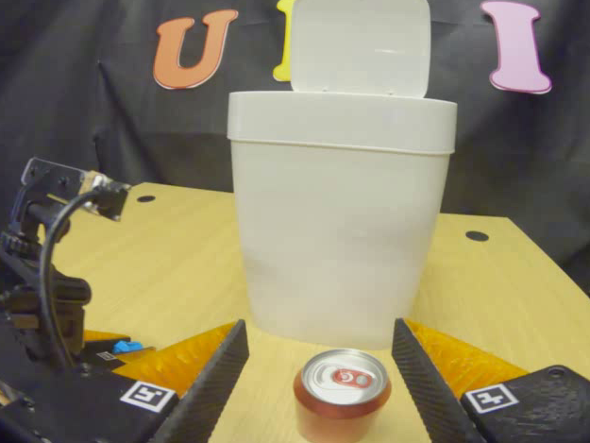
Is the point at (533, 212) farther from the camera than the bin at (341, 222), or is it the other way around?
the point at (533, 212)
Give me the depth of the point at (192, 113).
83.2 cm
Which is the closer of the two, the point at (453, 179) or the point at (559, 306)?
the point at (559, 306)
